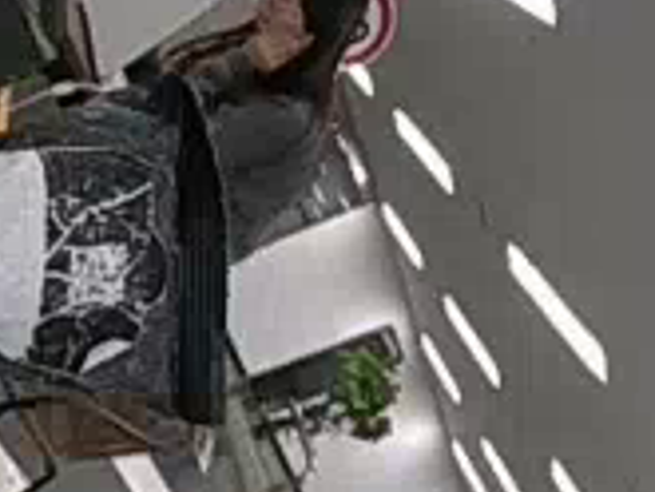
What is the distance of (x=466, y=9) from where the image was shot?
195.83 inches

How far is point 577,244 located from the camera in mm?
4810

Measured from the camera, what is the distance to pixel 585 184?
4466 millimetres

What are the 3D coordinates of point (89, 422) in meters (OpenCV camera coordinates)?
(-0.577, 0.428, 2.026)

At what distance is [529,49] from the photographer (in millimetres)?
4444

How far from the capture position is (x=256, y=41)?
5.533 ft

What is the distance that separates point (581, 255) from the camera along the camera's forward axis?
483.6 cm

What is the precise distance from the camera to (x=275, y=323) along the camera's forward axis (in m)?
8.541

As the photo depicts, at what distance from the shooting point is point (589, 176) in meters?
4.378

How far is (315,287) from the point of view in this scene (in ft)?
28.164
